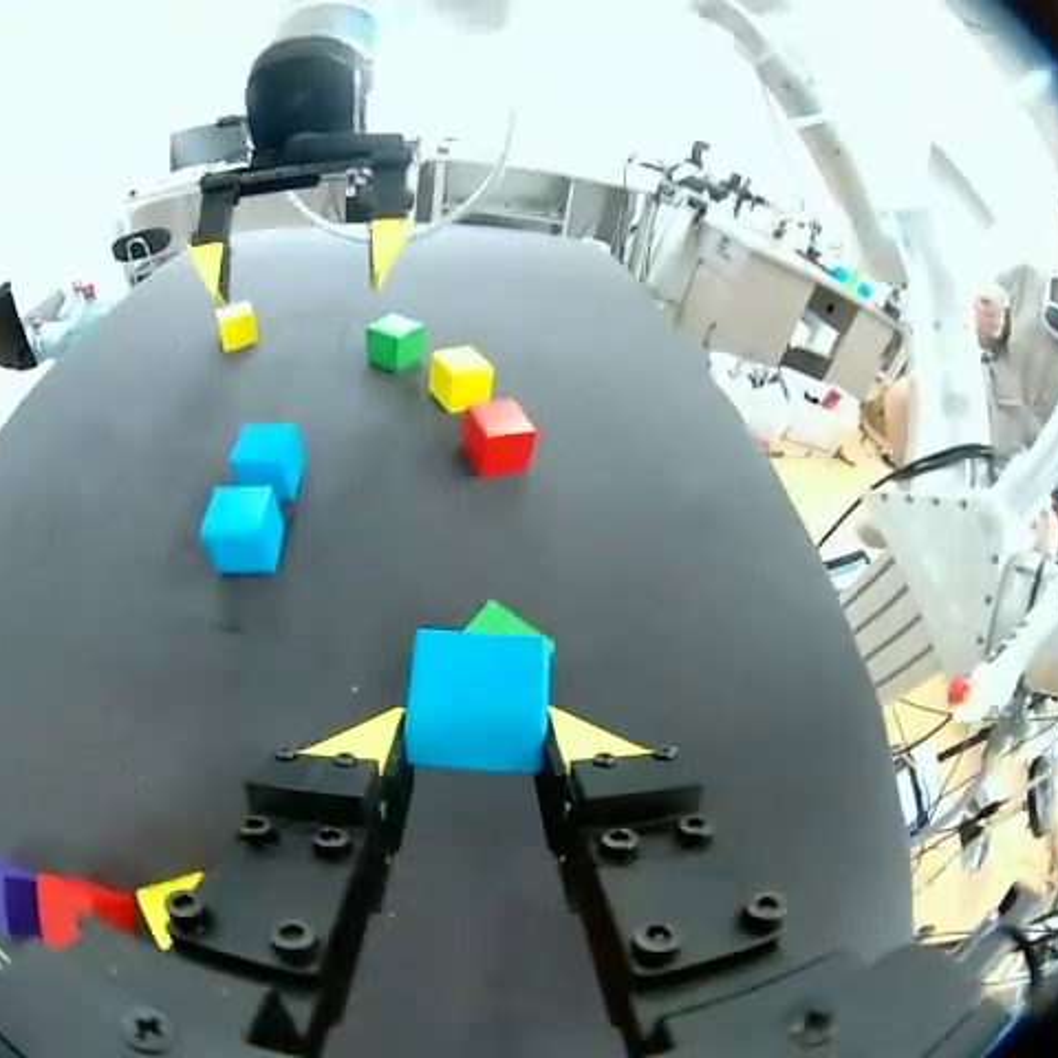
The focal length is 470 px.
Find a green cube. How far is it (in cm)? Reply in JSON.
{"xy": [395, 336], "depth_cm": 29.7}
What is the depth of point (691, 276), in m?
1.742
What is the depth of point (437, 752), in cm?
9.1
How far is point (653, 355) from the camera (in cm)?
38.8
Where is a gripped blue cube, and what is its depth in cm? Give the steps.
Location: (479, 688)
Endpoints: (409, 696), (547, 707)
Size in pixels = sqrt((547 - 409)^2 + (707 - 696)^2) = 138 px
Real size ≈ 3.0 cm
Distance from the camera = focal length * real size / size in pixels = 470 * 3.0 / 138 = 10.2 cm
